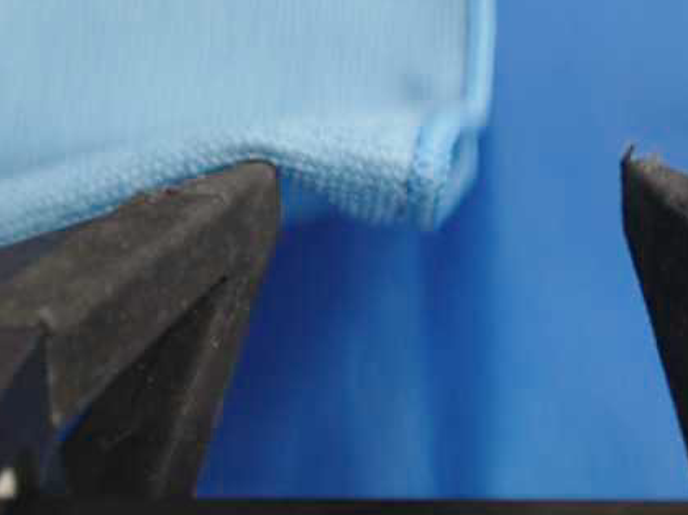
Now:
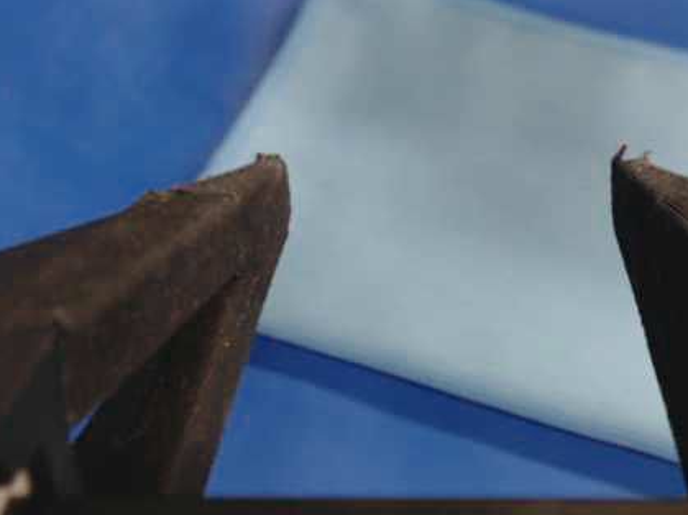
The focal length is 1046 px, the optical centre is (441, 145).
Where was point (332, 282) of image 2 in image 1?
out of view
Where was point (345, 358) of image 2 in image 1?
out of view
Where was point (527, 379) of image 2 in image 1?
out of view
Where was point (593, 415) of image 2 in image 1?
out of view
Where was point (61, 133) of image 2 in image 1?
out of view
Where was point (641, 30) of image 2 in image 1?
out of view
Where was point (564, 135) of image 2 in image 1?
out of view
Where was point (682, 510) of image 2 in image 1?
on the gripper
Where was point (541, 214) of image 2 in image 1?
out of view
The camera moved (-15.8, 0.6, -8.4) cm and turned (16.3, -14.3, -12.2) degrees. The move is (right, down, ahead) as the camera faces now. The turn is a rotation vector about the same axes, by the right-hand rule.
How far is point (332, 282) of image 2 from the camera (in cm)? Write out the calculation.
Match in image 1: out of view, so can't triangulate
Estimated depth ~ 32.3 cm
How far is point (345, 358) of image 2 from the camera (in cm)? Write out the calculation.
Match in image 1: out of view, so can't triangulate
Estimated depth ~ 30.8 cm
